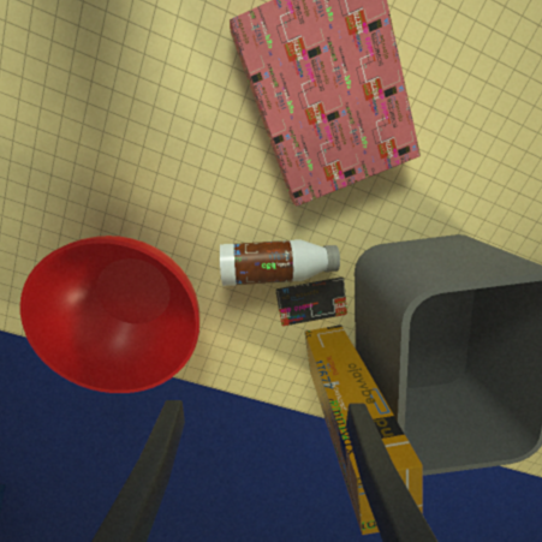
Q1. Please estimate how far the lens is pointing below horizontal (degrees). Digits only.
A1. 67

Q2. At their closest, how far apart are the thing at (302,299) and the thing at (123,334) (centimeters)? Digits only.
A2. 10.1

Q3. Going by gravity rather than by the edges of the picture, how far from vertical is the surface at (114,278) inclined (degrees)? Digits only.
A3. 90

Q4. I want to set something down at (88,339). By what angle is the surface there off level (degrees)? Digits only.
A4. 54

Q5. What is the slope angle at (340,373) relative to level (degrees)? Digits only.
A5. 90

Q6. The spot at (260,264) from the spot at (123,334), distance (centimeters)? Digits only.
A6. 19.5

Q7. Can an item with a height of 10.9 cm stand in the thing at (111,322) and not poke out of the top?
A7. No.

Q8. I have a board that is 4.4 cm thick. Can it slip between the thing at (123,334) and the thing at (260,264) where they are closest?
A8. No.

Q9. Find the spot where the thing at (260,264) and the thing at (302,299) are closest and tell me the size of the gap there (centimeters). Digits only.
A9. 2.3

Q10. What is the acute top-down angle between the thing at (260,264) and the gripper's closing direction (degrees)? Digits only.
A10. 2

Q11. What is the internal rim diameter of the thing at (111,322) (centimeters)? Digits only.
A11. 16.5

